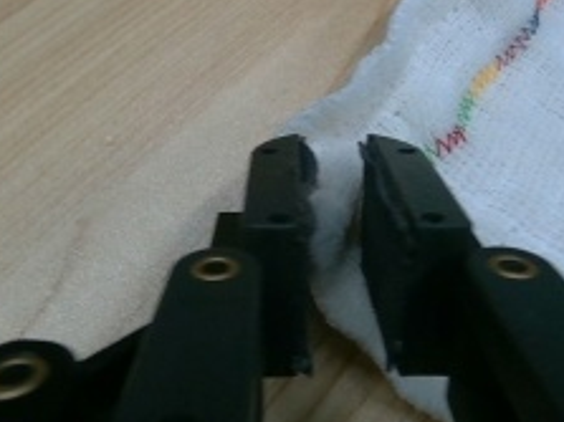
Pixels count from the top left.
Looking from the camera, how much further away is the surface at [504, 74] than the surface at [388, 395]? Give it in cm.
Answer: 2.6 centimetres
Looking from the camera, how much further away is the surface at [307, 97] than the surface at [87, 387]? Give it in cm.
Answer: 6.1 centimetres
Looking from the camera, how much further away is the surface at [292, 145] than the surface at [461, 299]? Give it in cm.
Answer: 2.3 centimetres
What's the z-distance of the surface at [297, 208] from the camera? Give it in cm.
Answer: 8.1 centimetres
